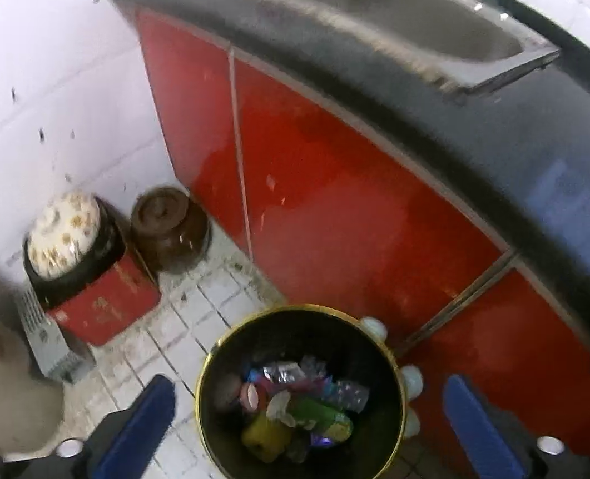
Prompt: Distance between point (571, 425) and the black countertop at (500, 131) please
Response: Around 32.2 cm, point to point.

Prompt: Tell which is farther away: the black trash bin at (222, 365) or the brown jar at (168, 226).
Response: The brown jar is further away.

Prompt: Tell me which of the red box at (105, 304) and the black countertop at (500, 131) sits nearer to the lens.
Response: The black countertop sits closer.

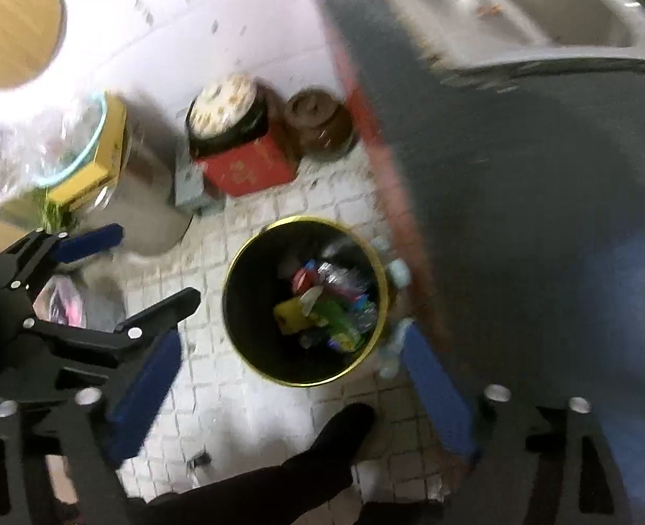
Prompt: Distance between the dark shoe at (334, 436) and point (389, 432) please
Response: Around 17.6 cm, point to point.

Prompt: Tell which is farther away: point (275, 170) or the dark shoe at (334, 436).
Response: Point (275, 170) is further away.

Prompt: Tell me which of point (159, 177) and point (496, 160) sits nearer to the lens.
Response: Point (496, 160) sits closer.

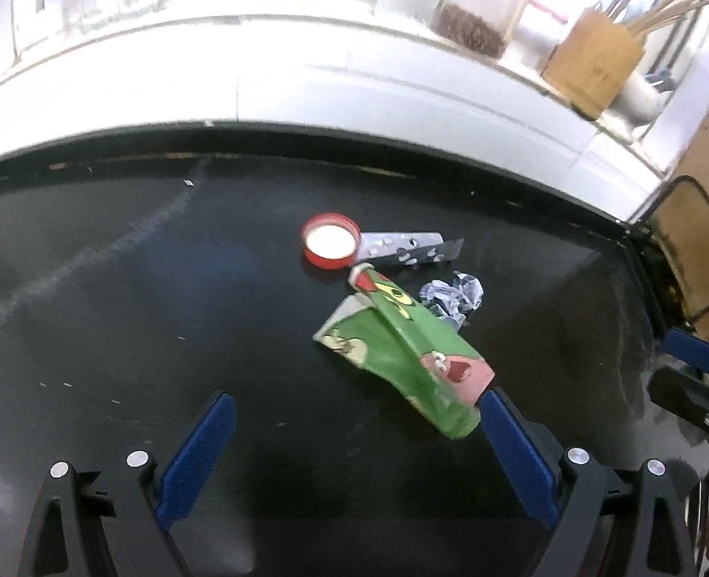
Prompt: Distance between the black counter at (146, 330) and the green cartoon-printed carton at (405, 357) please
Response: Around 20.0 cm, point to point.

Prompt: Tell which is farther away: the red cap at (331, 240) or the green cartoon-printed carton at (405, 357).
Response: The red cap is further away.

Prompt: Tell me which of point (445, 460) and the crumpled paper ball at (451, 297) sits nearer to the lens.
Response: Point (445, 460) sits closer.

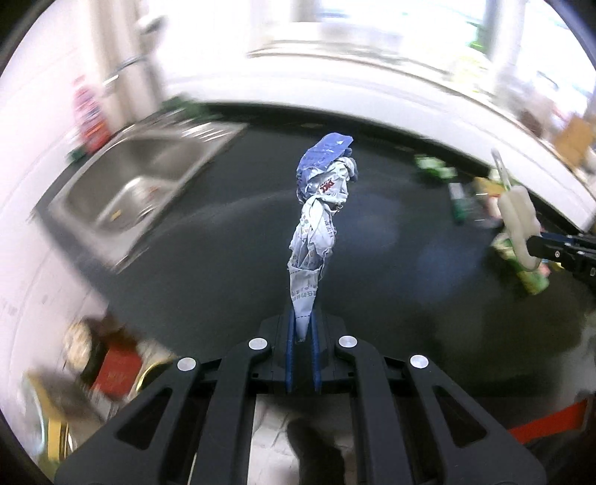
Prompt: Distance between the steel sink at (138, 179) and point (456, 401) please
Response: Around 87.0 cm, point to point.

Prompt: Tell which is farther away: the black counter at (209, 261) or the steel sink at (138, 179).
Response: The steel sink is further away.

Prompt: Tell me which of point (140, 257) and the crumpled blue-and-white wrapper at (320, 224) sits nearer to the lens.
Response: The crumpled blue-and-white wrapper at (320, 224) sits closer.

